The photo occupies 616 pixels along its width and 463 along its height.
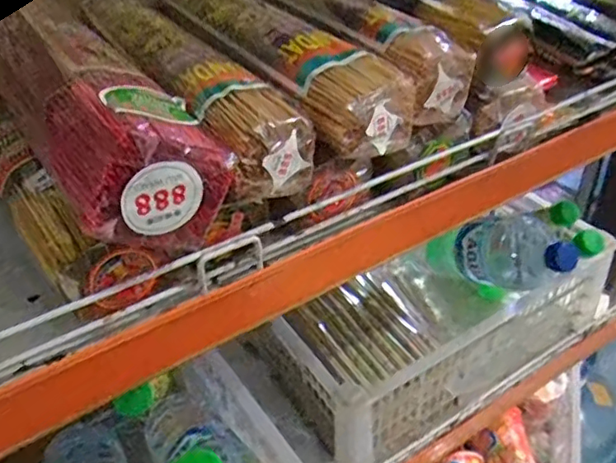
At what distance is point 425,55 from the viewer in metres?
0.351

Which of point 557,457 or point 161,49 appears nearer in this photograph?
point 161,49

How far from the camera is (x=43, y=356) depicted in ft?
1.087

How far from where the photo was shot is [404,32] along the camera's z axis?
36.7 cm

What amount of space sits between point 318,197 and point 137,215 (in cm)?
13.3

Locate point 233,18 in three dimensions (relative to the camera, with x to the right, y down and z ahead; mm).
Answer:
(-53, -152, 410)

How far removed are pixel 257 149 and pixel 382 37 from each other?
0.425 feet

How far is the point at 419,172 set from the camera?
1.355 feet

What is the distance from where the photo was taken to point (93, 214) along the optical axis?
0.275m

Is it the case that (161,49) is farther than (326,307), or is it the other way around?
(326,307)

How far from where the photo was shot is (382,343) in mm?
631

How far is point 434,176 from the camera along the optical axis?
1.366ft

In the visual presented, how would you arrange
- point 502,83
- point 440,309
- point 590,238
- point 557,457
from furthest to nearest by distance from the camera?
point 557,457
point 440,309
point 590,238
point 502,83

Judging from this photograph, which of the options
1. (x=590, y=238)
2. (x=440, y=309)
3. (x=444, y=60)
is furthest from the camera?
(x=440, y=309)

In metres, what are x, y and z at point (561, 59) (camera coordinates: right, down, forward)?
(0.236, -0.159, 0.516)

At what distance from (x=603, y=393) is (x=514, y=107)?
3.168ft

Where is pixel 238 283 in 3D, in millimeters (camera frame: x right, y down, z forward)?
(-42, 31, 359)

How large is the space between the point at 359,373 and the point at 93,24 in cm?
40.6

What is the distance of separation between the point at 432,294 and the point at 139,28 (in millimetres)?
558

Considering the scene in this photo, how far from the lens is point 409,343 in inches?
24.75

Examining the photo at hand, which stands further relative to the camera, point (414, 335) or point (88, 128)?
point (414, 335)

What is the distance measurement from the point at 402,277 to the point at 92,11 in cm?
54.9

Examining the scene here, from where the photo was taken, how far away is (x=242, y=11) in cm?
40.8
